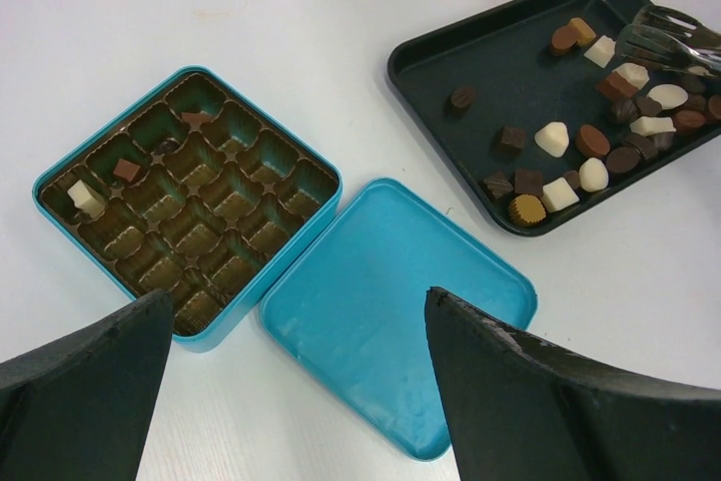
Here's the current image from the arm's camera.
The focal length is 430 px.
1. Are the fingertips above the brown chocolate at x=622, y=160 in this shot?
No.
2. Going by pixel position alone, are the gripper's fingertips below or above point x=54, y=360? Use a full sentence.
In the photo, the gripper's fingertips are above point x=54, y=360.
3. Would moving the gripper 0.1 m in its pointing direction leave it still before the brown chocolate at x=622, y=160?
Yes.
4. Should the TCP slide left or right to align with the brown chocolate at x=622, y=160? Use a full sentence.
To grasp the brown chocolate at x=622, y=160, the jaws have to slide right.
